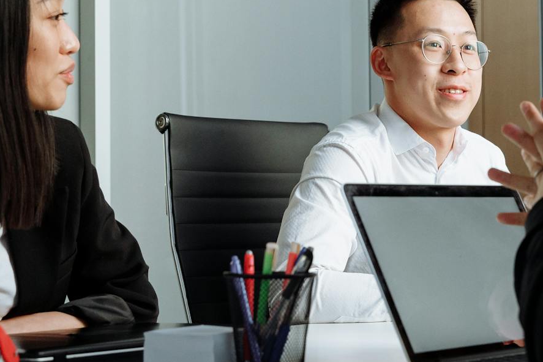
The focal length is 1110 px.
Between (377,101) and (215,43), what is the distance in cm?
76

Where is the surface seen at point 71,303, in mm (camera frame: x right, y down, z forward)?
(-288, 176, 1665)

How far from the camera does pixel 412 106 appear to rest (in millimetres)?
2394

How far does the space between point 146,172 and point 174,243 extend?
3.29ft

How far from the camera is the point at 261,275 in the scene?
1.12 metres

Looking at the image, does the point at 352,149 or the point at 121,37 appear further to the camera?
the point at 121,37

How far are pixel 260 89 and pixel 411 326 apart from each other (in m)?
2.57

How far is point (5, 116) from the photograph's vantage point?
1686 millimetres

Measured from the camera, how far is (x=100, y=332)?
1.42 meters

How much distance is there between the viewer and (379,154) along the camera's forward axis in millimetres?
2303

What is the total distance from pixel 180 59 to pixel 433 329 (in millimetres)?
2362

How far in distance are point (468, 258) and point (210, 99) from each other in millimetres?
2332

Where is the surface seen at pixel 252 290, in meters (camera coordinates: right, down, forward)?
(-0.02, 0.11, 1.13)

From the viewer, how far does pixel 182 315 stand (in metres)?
3.45

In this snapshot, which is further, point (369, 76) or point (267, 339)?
point (369, 76)

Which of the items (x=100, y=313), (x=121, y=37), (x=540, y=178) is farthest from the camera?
(x=121, y=37)

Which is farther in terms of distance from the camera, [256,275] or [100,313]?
[100,313]

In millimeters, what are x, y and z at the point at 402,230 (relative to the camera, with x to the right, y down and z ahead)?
(141, 53, 1200)

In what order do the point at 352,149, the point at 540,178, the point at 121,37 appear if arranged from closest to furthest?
1. the point at 540,178
2. the point at 352,149
3. the point at 121,37

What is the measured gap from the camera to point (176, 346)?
3.84ft

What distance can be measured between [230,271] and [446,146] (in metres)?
1.33

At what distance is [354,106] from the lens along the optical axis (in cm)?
400

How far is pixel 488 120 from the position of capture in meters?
5.60
